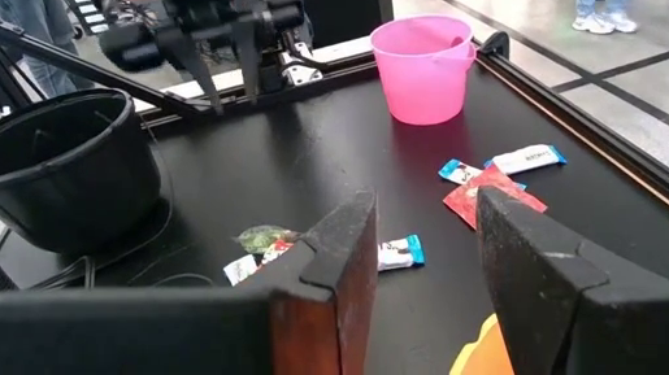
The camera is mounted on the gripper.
**Is the gripper to the left of the red packet at (460, 200) in the image?**
Yes

**How far forward until the jaws are level with the red packet at (460, 200)? Give it in centimetres. Just the number.**
32

